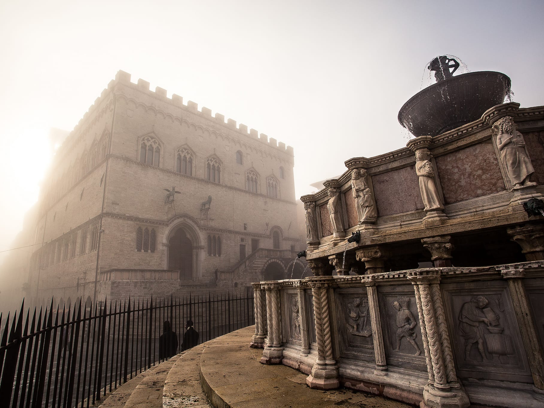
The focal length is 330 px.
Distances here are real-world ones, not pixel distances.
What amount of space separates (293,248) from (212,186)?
10.5 metres

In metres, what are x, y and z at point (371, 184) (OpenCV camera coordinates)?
(1.72, -0.34, 5.76)

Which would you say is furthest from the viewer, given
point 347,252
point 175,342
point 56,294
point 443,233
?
point 56,294

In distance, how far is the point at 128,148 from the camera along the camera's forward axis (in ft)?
71.6

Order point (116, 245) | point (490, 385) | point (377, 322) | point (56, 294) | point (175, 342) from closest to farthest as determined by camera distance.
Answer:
point (490, 385) < point (377, 322) < point (175, 342) < point (116, 245) < point (56, 294)

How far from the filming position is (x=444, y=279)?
3534mm

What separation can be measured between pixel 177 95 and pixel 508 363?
26859mm

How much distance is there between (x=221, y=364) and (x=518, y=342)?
12.3 ft

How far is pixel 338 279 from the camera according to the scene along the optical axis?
4262 mm

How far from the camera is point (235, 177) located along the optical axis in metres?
28.3

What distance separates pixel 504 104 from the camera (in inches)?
179

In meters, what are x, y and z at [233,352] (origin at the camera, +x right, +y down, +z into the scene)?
(-0.69, 2.63, 5.76)

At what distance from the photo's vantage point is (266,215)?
2982 cm

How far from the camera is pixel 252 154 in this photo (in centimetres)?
3084

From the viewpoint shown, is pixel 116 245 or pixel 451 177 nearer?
pixel 451 177

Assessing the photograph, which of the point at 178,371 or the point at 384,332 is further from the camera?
the point at 178,371

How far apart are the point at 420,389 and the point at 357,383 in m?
0.71

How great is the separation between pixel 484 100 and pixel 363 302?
526 cm

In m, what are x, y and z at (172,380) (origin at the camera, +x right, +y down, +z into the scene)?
(-1.51, 2.65, 4.87)

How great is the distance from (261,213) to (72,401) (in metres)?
22.8

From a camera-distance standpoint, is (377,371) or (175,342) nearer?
(377,371)

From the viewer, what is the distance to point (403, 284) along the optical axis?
377 centimetres

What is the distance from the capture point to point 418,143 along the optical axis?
525 cm
